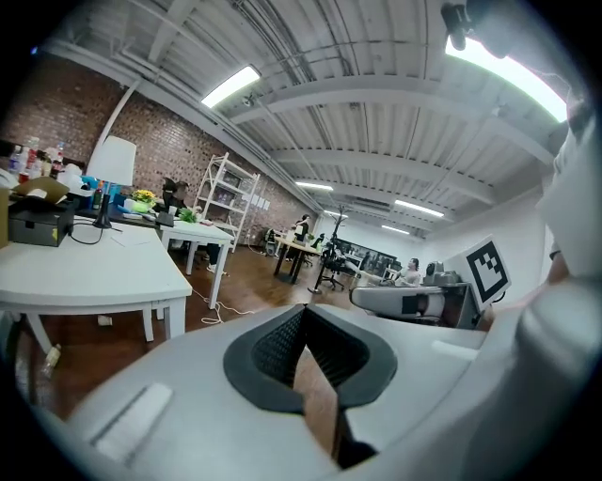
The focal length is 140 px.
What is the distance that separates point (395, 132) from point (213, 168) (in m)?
3.65

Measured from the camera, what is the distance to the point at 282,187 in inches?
195.99

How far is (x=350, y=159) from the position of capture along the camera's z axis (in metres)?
2.74

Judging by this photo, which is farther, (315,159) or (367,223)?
(367,223)

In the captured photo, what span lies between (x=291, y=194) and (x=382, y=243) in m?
3.91

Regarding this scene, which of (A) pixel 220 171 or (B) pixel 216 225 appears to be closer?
(A) pixel 220 171

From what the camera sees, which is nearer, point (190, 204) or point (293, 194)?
point (190, 204)

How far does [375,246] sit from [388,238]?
1.748ft

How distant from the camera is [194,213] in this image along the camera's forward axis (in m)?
1.17

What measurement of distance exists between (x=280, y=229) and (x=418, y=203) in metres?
4.81

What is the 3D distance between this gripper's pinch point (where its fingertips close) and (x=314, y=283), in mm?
3205

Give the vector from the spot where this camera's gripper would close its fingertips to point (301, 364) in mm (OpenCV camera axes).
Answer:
(-8, 985, 802)

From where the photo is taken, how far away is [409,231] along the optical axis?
429.7cm

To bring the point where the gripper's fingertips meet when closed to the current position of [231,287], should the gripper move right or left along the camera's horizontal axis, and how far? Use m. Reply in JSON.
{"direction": "left", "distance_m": 0.950}

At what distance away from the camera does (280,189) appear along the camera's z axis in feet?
16.18

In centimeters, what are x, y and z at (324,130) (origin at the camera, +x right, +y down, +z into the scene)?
(45.7, -206.1, 238.2)

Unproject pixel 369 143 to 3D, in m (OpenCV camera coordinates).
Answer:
(1.303, -1.782, 2.306)

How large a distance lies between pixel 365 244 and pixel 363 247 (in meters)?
0.12

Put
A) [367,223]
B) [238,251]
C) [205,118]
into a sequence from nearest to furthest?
[205,118] → [238,251] → [367,223]

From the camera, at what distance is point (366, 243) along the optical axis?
4.88 m

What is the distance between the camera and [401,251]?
436.5cm

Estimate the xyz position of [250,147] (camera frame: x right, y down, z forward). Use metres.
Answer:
(-1.287, -2.223, 3.158)

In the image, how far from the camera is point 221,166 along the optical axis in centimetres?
234.1

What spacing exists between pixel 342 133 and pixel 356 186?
86.76 inches

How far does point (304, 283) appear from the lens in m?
2.94

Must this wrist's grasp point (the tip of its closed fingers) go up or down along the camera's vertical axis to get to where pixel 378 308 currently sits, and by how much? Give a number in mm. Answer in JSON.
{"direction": "down", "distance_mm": 30}

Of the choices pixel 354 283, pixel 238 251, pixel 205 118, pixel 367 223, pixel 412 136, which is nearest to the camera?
pixel 412 136
